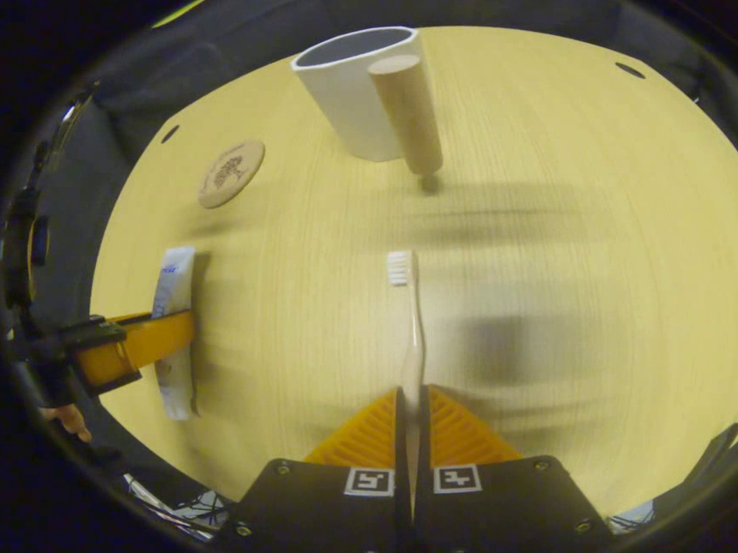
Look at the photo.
Q: What's the camera depth reading for point (517,277)? Answer in inches. Roughly is fine. Leave out the unit.
A: 5
Q: How long would a straight line from the cup at pixel (358,92) to the coaster at pixel (231,173) be? Answer in inches. Roughly is fine. Leave out the unit.
A: 7
Q: Which is more close to camera, the cup at pixel (358,92) or point (259,375)?
A: cup at pixel (358,92)
